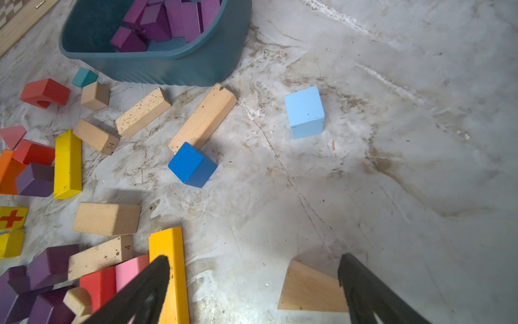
Q: Is the robot's tool lined up with the light blue cube at (306, 116), allowing 50 mm of error? Return a boolean.
A: False
Q: Is the robot's tool lined up with the dark blue cube at (193, 166), allowing 20 mm of error? Return a boolean.
A: False
Q: How far forward of the tool tip is the dark blue cube at (193, 166), along the tool axis? (Unit: mm)
A: 88 mm
